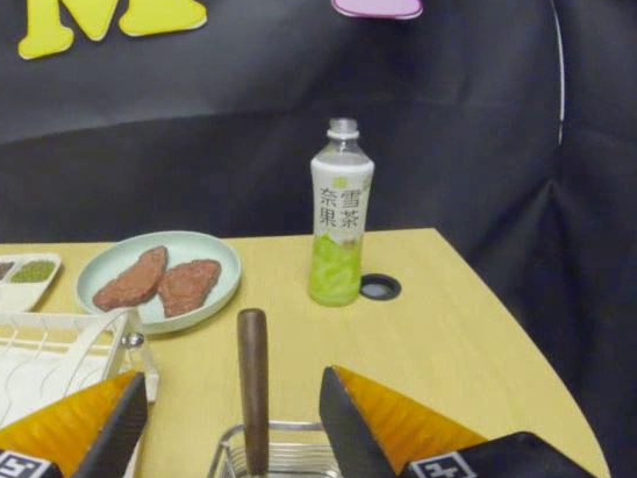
the table seen at (473, 339) compared to pixel (482, 292), nearer: table seen at (473, 339)
nearest pick (pixel (222, 309), pixel (283, 220)): pixel (222, 309)
sensor-to-pixel (4, 249) distance (centimeters): 51
